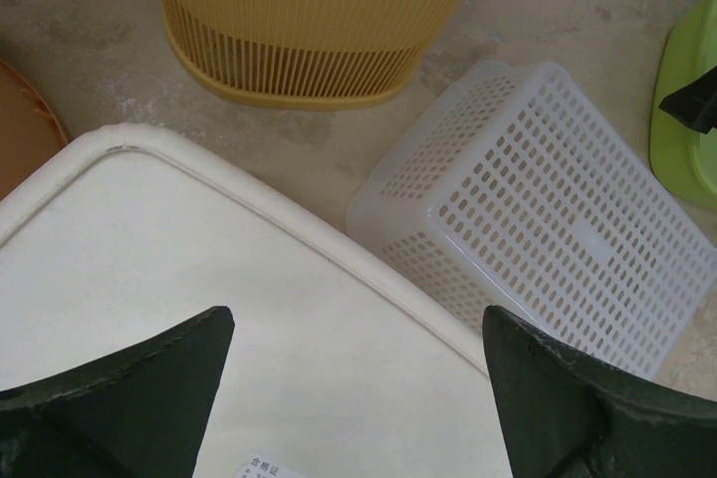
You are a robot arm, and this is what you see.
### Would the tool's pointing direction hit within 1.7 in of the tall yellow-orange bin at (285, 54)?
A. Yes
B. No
B.

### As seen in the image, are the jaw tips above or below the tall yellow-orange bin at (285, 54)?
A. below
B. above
A.

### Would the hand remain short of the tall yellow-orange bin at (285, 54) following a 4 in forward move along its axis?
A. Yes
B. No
A.

